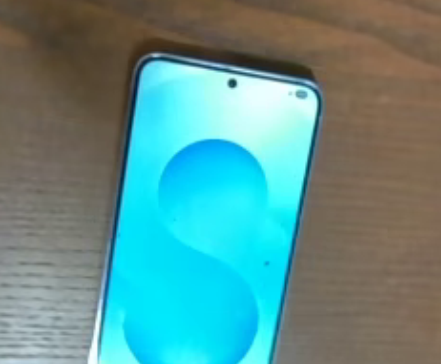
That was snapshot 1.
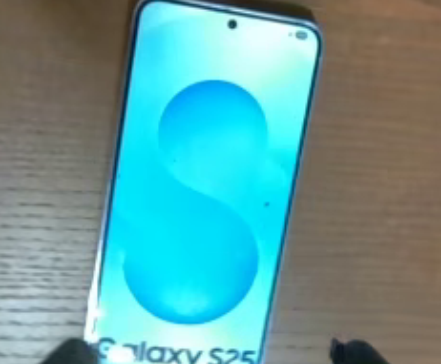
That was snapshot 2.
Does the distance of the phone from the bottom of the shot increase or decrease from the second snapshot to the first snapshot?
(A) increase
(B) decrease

B

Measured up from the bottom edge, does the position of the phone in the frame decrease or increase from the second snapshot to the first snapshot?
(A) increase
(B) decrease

B

